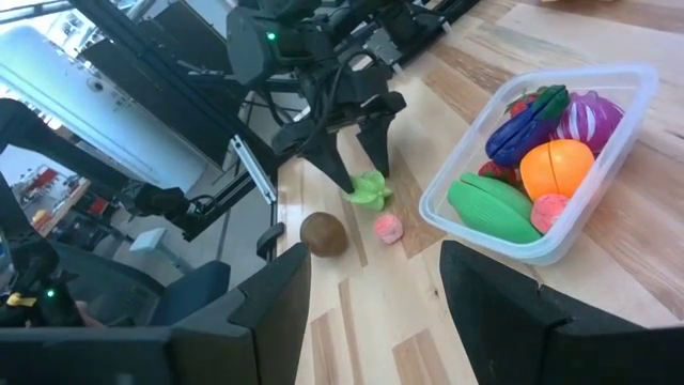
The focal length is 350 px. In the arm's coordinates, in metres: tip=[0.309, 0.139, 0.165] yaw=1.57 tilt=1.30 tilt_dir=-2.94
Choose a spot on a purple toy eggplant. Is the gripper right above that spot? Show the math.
Purple toy eggplant: at (524, 133)
Where the gripper would land: below the image
Offset right in the image ≈ 0.074 m
Offset up in the image ≈ 0.168 m
Image right, in the arm's axes = (cos(yaw), sin(yaw)) = (cos(1.57), sin(1.57)) = (0.001, 1.000)
Image up, in the arm's axes = (-sin(yaw), cos(yaw)) = (-1.000, 0.001)
Move = offset right · image right + offset up · image up = 0.074 · (0.001, 1.000) + 0.168 · (-1.000, 0.001) = (-0.168, 0.074) m
Target = tip + move = (0.309, 0.139) + (-0.168, 0.074) = (0.141, 0.213) m
Length of the move = √((-0.168)² + 0.074²) = 0.184 m
Lined up (within 0.02 m)? 0.184 ≥ 0.02, so no
